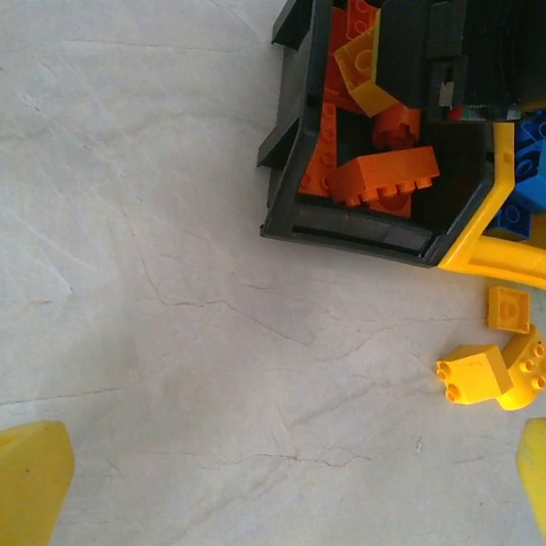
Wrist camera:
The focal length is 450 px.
Query: Distance the end effector must still advance to draw even with the yellow bin @ [513, 257]? I need it in inches. Just the number.
Result: 8.1
Query: Horizontal alignment with the yellow bin @ [513, 257] requires moving which way, left or right?
Result: right
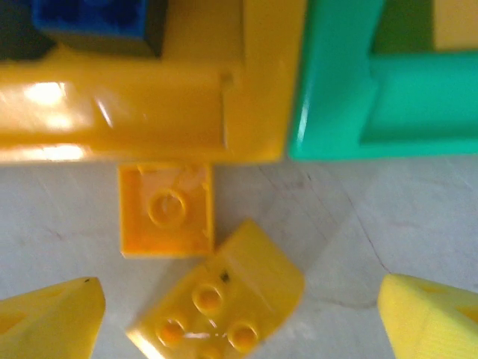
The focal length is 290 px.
Query: Distance the end effector must still advance to draw even with the square yellow brick @ [166, 211]? I need it in inches. Just the number.
Result: 0.7
Query: Horizontal alignment with the yellow bin @ [149, 112] requires moving which way, left or right?
Result: left
